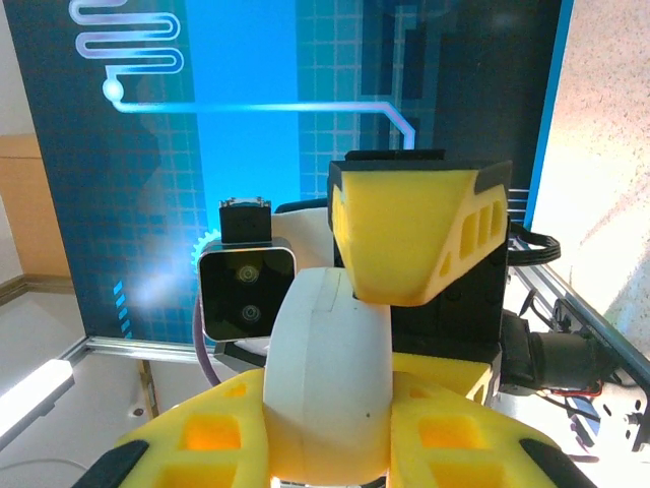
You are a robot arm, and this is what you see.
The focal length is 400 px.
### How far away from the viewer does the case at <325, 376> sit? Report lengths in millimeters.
74 millimeters

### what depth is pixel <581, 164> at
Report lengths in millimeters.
504 millimeters

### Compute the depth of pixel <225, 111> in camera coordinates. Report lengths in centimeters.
71.8 centimeters

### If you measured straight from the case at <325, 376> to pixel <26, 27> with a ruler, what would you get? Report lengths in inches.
36.5 inches

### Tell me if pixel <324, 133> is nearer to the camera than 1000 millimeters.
Yes

